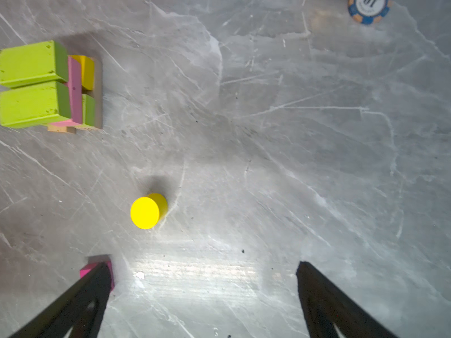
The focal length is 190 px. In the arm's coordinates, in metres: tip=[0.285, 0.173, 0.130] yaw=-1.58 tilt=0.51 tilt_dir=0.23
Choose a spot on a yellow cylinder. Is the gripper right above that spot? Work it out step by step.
Yellow cylinder: pixel (147, 211)
Where the gripper would land: (215, 214)
Offset right in the image ≈ -0.065 m
Offset up in the image ≈ 0.009 m
Image right, in the arm's axes = (cos(yaw), sin(yaw)) = (cos(-1.58), sin(-1.58)) = (-0.009, -1.000)
Image up, in the arm's axes = (-sin(yaw), cos(yaw)) = (1.000, -0.009)
Move = offset right · image right + offset up · image up = -0.065 · (-0.009, -1.000) + 0.009 · (1.000, -0.009) = (0.010, 0.065) m
New position = tip + move = (0.285, 0.173) + (0.010, 0.065) = (0.295, 0.238) m
Distance to move = √(0.010² + 0.065²) = 0.066 m
Lined up (within 0.02 m)? 0.066 ≥ 0.02, so no
